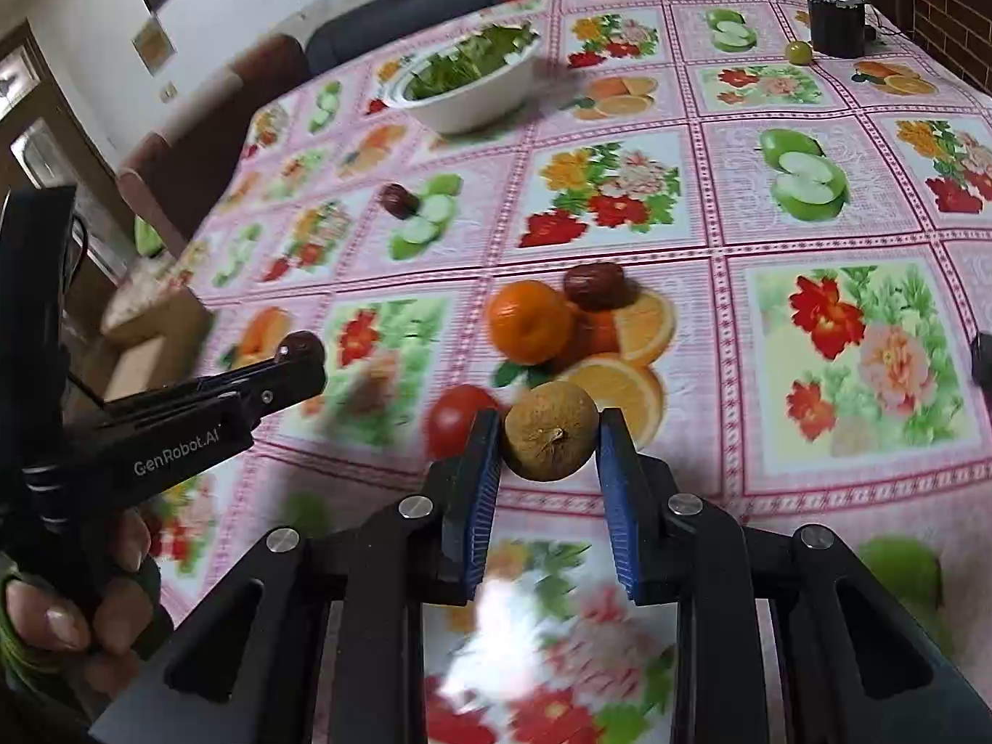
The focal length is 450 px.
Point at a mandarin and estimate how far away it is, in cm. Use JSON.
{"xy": [529, 321], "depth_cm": 17.9}
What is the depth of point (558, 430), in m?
0.11
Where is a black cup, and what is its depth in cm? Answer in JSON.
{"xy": [834, 22], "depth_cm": 27.3}
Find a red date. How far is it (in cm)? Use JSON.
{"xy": [592, 285], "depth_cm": 20.1}
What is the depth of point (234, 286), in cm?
34.4
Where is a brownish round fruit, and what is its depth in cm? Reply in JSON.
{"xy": [549, 438], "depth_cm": 11.1}
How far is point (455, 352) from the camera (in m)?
0.22
